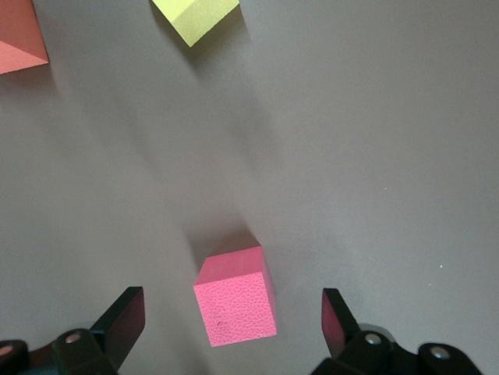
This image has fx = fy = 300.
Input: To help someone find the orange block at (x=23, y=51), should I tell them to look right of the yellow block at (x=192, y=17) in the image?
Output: no
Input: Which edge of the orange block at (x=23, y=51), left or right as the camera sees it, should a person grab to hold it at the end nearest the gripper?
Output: right
